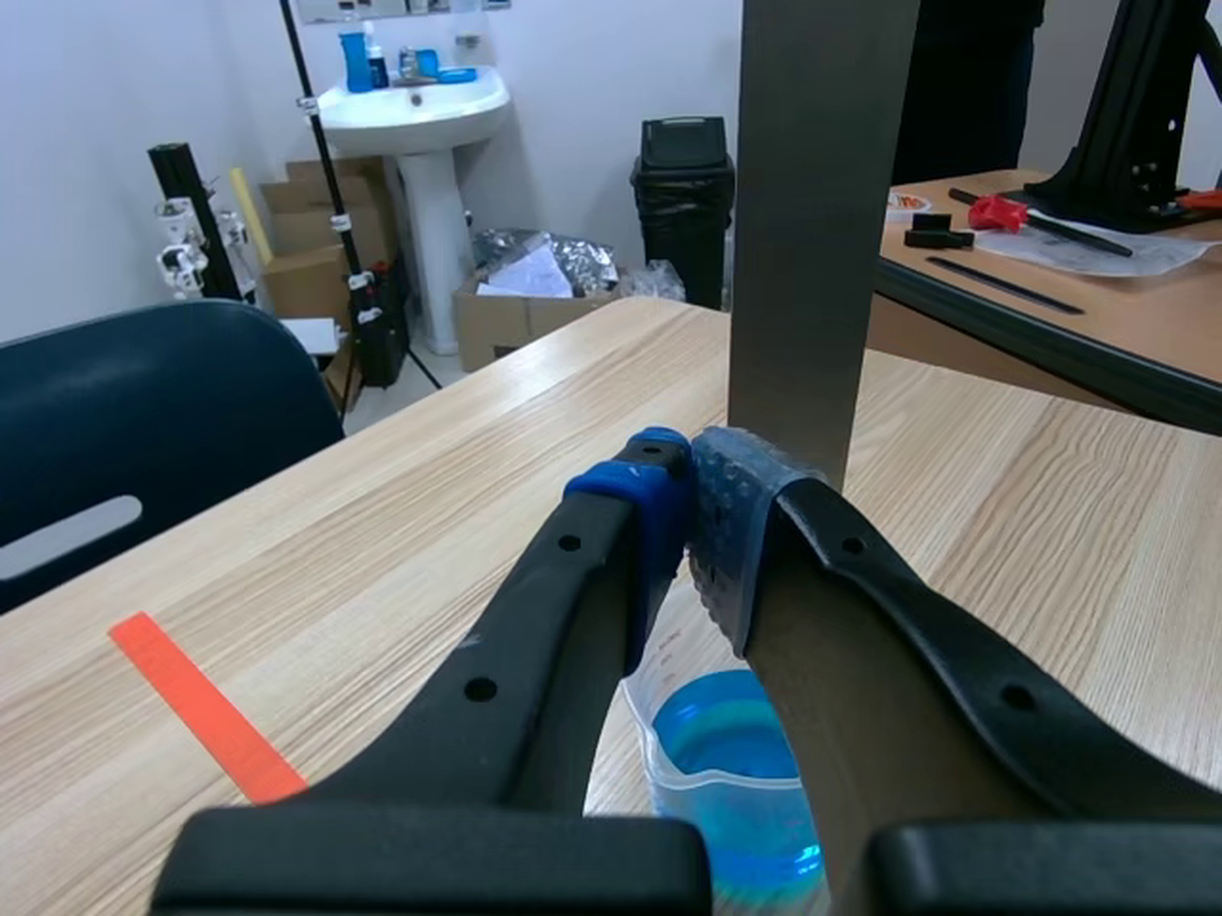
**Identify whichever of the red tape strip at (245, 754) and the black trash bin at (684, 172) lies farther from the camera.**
the black trash bin

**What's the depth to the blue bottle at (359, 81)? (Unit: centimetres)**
230.6 centimeters

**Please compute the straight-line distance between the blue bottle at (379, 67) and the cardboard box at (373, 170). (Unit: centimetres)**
31.8 centimeters

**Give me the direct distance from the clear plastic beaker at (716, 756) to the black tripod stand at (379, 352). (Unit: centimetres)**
201.0 centimeters

